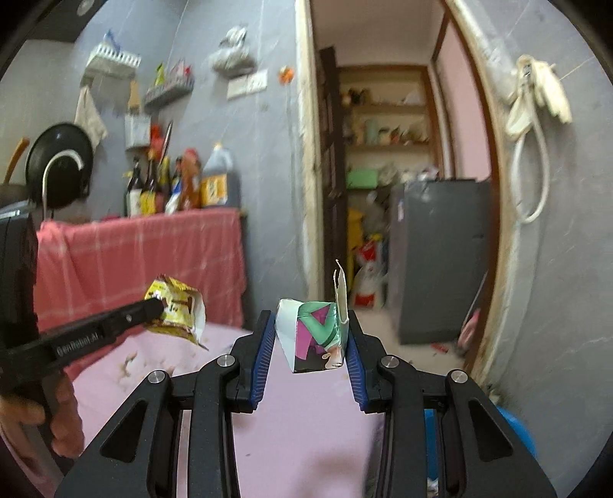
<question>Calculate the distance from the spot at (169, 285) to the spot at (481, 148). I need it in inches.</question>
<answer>58.8 inches</answer>
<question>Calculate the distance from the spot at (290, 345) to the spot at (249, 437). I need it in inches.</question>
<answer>7.2 inches</answer>
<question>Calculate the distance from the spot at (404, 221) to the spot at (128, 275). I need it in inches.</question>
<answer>42.4 inches</answer>
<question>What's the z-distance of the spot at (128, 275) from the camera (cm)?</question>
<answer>37.5 centimetres</answer>
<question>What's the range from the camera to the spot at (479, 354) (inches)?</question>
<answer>27.4 inches</answer>
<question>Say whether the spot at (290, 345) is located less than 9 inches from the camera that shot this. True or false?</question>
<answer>true</answer>
